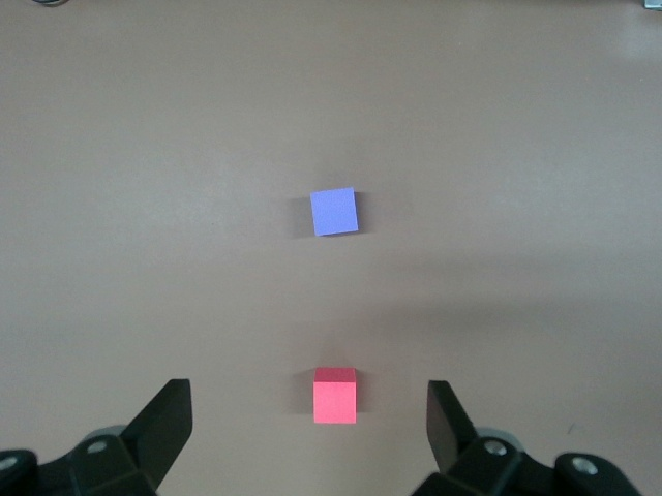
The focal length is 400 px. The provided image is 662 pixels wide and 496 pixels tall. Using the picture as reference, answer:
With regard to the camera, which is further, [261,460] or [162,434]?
[261,460]

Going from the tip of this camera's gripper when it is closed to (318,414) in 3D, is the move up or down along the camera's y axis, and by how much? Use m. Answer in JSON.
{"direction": "down", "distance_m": 0.173}

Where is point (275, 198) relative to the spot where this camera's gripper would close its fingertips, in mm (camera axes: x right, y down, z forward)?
(-79, -144, 449)

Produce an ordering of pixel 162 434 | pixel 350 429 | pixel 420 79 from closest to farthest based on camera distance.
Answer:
pixel 162 434
pixel 420 79
pixel 350 429

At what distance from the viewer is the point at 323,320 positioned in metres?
0.626

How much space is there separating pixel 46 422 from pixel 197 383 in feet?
0.831

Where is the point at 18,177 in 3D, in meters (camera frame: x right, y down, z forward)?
(-0.486, -0.116, 0.611)

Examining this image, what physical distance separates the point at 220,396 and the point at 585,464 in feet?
2.026

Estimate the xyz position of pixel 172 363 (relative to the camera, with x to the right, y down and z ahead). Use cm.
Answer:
(-25.7, 17.6, 63.2)

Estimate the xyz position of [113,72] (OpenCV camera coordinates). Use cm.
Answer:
(-33.4, -27.2, 60.0)

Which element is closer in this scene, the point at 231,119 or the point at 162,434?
the point at 162,434

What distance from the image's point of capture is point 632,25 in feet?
1.943

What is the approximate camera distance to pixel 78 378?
63.3cm

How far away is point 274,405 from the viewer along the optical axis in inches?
25.04

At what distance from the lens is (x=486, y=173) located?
609 millimetres

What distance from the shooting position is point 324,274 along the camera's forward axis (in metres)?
0.621

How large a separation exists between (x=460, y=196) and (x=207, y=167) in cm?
38.9

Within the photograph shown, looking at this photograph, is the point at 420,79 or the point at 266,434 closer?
the point at 420,79

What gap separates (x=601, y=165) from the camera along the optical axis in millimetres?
607

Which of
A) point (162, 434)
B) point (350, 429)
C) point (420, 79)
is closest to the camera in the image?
point (162, 434)

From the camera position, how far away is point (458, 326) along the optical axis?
0.625 metres

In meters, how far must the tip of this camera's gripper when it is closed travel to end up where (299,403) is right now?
0.506

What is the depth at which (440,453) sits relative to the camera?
0.130 m

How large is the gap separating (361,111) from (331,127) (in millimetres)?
51

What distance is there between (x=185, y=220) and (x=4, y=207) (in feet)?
0.923

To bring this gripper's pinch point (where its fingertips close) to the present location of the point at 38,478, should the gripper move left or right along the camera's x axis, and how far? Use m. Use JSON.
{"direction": "left", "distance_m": 0.063}
